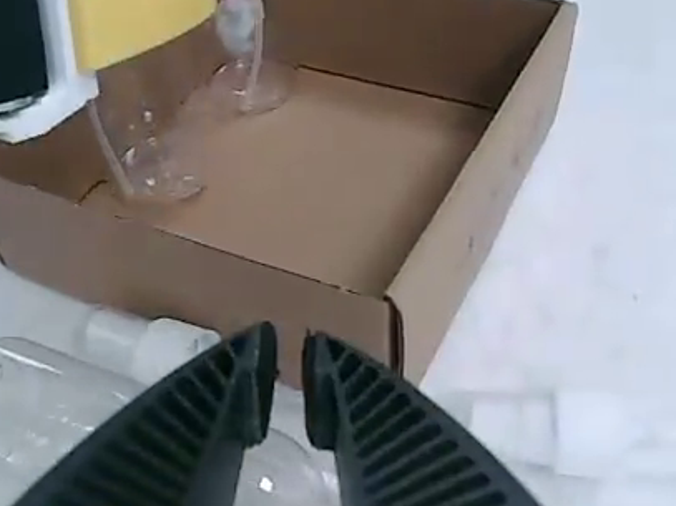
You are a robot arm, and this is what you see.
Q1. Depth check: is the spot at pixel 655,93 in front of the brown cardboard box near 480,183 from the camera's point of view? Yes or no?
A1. No

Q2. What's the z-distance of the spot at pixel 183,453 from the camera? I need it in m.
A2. 0.104 metres or so.

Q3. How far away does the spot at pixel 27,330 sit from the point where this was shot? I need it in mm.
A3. Depth: 251 millimetres.

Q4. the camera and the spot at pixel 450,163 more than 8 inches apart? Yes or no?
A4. Yes

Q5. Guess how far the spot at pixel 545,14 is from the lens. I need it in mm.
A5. It's 287 millimetres away.

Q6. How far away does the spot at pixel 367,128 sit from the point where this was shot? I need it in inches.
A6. The camera is 12.6 inches from the spot at pixel 367,128.

